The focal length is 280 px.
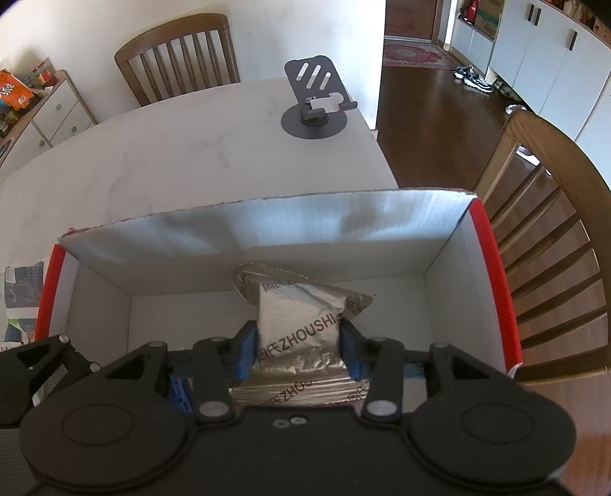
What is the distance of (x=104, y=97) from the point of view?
864 millimetres

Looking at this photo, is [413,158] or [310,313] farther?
[413,158]

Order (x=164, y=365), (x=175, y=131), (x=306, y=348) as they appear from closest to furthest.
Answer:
(x=164, y=365) → (x=306, y=348) → (x=175, y=131)

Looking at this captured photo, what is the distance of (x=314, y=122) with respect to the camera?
1.033 feet

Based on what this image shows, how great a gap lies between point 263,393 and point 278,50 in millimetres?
1119

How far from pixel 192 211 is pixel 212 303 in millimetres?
107

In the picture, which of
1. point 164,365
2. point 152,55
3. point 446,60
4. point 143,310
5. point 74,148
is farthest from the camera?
point 446,60

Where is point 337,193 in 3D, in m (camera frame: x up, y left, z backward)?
(0.033, -0.018, -0.135)

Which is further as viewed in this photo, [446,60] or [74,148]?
[446,60]

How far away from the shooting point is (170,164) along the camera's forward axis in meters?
0.314

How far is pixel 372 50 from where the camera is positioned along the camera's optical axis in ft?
2.810

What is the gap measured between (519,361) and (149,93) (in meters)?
1.277

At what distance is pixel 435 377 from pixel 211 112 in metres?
0.410

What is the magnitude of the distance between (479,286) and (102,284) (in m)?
0.266

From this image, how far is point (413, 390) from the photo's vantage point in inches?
6.86

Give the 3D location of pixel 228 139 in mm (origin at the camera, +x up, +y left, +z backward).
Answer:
(149, 88, -320)

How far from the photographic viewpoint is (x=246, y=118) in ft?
1.101

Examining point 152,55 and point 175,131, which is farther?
point 152,55

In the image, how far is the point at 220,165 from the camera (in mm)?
301

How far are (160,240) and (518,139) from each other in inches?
20.06

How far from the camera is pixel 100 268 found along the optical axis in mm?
183

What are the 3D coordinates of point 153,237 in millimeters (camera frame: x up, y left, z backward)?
(15, 89, -157)

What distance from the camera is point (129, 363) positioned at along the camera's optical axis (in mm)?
70
